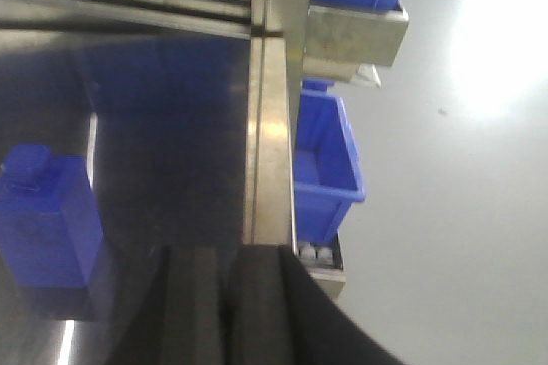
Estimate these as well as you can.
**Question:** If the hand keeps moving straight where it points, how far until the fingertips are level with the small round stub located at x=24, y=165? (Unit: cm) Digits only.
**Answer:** 14.4

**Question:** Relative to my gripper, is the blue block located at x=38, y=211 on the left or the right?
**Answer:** left

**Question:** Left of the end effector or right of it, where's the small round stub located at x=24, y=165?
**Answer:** left

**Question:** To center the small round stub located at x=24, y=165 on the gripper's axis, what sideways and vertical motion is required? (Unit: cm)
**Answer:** left by 10.6, then down by 3.5

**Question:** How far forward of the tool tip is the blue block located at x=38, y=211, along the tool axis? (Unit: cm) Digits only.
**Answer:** 13.1

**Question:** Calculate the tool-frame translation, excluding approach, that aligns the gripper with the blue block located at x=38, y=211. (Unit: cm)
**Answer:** left by 9.7, then down by 5.5

